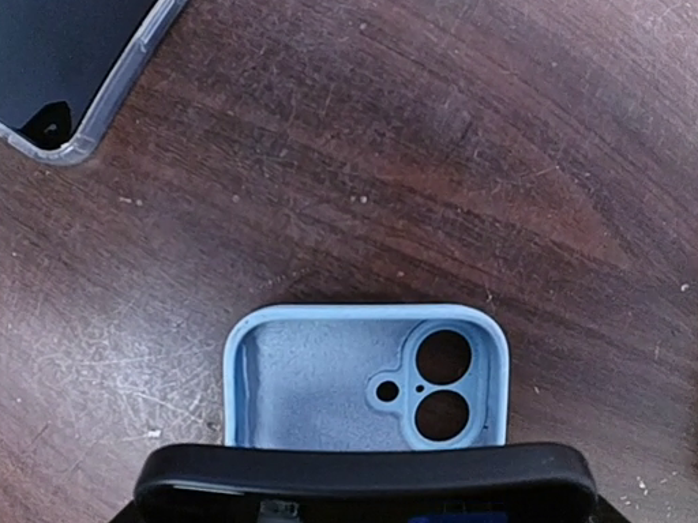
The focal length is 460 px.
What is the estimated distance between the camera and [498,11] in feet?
0.416

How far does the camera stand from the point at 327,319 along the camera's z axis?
0.125m

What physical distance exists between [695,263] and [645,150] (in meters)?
0.046

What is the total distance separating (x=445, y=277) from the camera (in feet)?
0.421

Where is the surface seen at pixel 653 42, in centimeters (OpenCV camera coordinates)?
(11.2, -7.9, 13.0)

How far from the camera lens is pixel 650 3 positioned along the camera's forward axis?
0.427 ft

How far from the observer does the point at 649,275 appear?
0.133m

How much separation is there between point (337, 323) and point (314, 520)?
0.065m

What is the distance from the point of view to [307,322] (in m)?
0.125

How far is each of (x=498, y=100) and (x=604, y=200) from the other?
1.85 inches

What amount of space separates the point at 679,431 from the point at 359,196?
0.484ft

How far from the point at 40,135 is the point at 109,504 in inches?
4.65

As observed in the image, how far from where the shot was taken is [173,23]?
0.398 feet

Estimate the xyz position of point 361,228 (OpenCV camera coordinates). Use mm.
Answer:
(4, -9, 127)

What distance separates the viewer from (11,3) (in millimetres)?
108

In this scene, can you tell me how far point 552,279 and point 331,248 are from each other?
0.067 metres

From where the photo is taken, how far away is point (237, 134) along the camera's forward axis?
124 millimetres

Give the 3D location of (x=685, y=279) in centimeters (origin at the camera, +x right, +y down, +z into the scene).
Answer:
(11.8, 0.8, 13.4)
